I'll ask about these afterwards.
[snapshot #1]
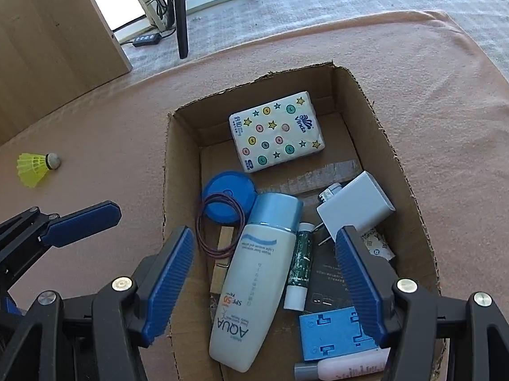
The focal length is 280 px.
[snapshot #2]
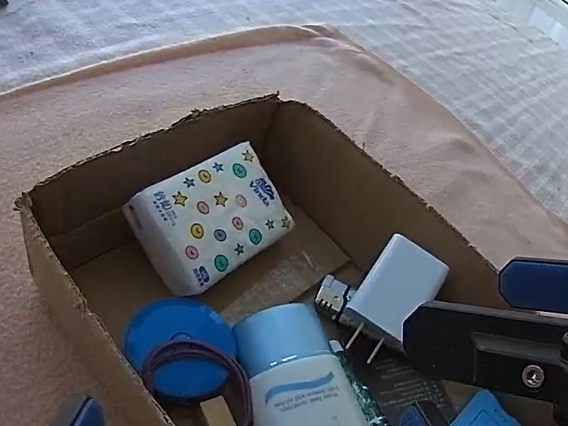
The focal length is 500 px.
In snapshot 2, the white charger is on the right.
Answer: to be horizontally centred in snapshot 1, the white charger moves left.
